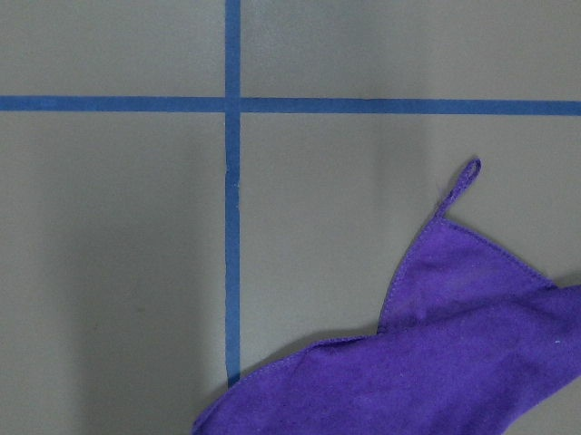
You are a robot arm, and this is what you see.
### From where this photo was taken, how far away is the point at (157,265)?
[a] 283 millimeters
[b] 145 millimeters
a

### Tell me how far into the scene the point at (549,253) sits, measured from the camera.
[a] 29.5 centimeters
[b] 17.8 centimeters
a

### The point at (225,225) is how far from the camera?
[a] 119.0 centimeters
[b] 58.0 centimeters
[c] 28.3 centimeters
c

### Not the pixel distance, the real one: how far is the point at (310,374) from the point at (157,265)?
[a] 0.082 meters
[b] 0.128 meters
b

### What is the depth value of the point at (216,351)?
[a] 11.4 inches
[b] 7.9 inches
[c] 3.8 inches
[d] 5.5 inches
a

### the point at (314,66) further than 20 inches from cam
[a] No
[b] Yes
a

